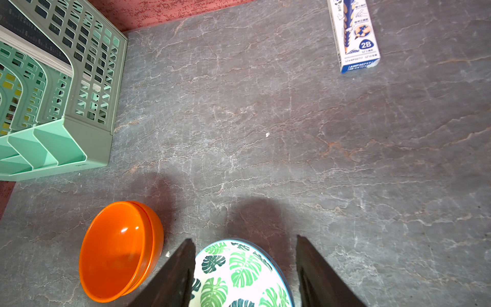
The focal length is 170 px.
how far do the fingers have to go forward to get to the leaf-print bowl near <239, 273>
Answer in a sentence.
That'd be 6.8 cm.
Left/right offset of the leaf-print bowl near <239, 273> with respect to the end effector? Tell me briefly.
0.5 cm left, more or less.
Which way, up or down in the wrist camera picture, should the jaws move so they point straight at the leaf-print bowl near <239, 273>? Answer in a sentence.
Move down in the image.
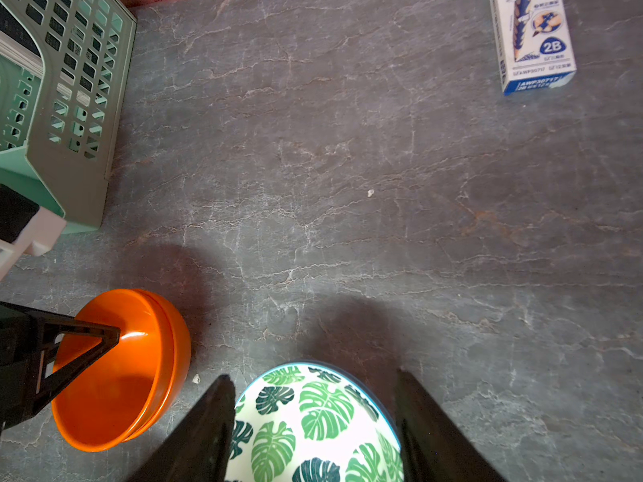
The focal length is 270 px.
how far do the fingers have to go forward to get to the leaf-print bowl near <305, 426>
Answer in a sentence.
That'd be 6.4 cm.
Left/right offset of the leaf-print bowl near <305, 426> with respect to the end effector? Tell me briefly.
0.5 cm left, more or less.
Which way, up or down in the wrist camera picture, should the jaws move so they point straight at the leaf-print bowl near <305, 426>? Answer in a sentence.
Move down in the image.
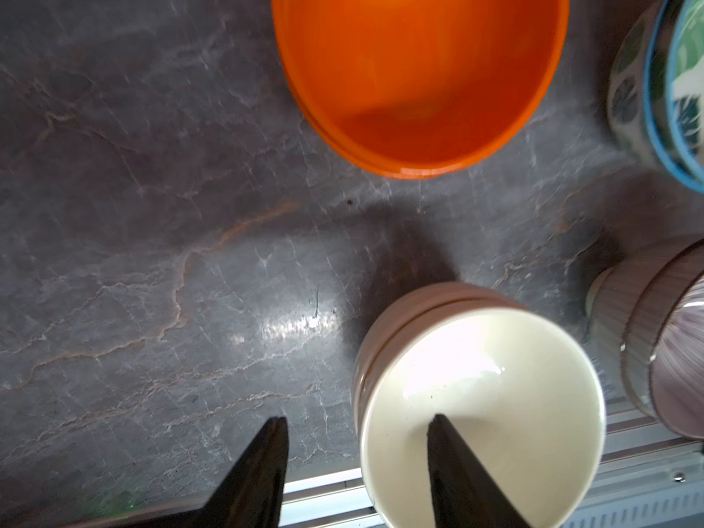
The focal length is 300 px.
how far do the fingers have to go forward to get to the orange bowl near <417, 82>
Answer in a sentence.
That'd be 12.1 cm.
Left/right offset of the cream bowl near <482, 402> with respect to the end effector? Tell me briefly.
7.7 cm right, more or less.
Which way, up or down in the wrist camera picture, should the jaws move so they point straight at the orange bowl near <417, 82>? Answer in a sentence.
Move up in the image.
